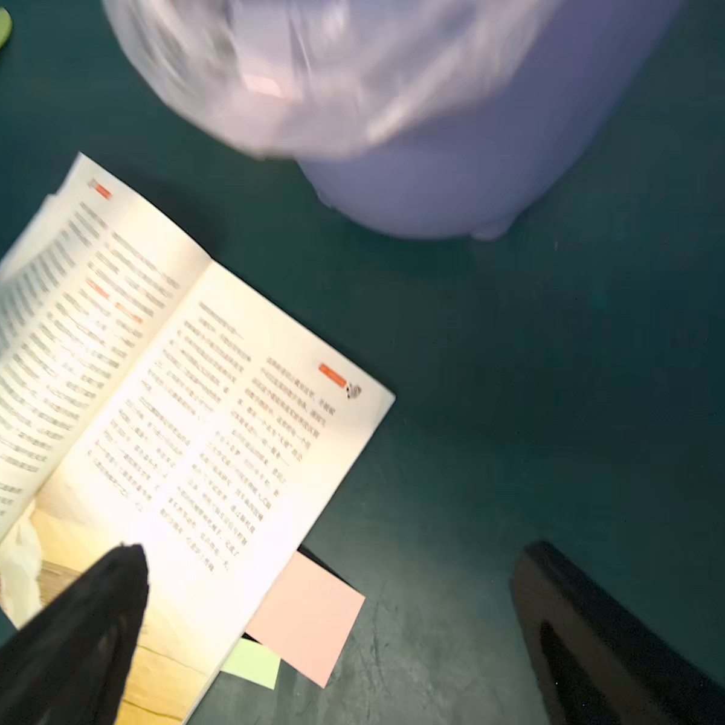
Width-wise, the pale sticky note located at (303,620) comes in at 5 cm.
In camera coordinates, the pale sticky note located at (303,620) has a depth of 25 cm.
